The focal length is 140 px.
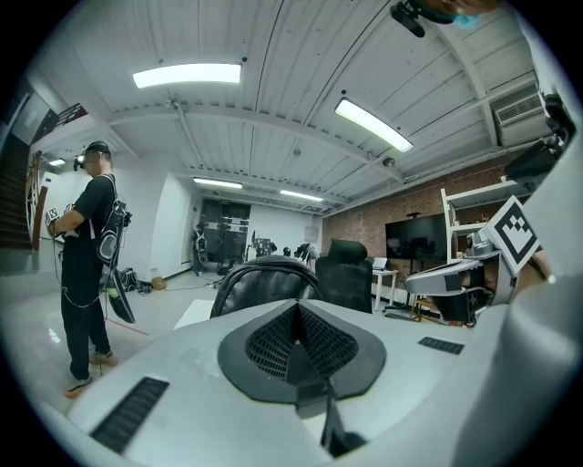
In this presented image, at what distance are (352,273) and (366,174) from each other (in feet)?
9.238

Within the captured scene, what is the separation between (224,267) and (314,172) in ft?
10.142

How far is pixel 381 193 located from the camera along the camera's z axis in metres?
3.081

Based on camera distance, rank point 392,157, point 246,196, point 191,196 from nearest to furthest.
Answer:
1. point 392,157
2. point 191,196
3. point 246,196

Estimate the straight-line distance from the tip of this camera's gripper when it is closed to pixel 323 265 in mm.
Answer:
825

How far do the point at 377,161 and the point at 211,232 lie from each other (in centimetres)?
498.5

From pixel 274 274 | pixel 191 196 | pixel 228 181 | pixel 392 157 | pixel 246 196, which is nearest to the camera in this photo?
pixel 274 274

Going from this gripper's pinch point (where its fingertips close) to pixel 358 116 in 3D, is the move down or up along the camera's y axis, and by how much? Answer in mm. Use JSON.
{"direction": "up", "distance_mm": 1324}

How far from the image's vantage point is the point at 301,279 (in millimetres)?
314

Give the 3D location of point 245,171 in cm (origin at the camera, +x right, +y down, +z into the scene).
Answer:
(-126.3, -155.6, 323.2)

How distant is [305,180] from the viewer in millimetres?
3526

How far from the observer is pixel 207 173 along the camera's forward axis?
3047mm

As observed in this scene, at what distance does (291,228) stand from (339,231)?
1717 millimetres

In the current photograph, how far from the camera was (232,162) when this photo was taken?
2841 mm

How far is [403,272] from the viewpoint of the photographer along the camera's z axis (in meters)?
2.390

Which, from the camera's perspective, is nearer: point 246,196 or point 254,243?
point 254,243

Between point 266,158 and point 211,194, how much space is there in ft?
8.434

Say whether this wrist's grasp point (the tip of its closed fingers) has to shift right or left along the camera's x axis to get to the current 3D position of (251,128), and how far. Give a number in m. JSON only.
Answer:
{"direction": "left", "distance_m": 0.703}

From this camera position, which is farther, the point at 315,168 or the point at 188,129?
the point at 315,168

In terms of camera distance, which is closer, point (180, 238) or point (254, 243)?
point (254, 243)

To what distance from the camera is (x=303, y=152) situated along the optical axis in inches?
95.87

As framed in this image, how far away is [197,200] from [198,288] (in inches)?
111.41

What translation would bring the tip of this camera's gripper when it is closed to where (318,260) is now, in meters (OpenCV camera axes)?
(0.146, 0.129, 0.793)

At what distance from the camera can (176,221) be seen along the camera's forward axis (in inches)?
110.58

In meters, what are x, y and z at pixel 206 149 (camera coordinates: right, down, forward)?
(-1.817, -1.718, 2.280)

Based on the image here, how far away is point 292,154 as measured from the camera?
2504 millimetres

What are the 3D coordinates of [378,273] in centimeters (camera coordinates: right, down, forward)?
(158.5, 76.5, 234.6)
